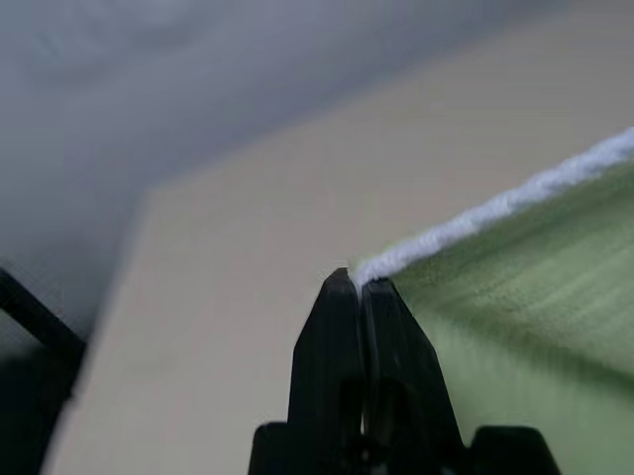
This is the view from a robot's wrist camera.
The spot at 378,402 from the spot at 434,427, distance (millimeters)? Roughly is fine.
Answer:
12 mm
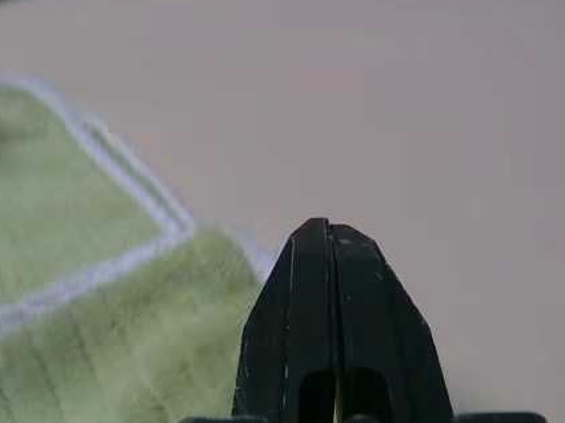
The spot at 443,97 from the spot at 408,128, distance (millimeters)? Roughly is fine.
Answer:
37 mm
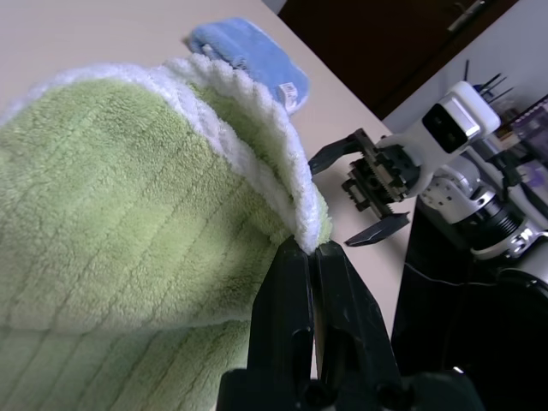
The spot at 258,242 from the spot at 316,220, distance (millimeters)? Roughly is fine.
Answer:
41 mm
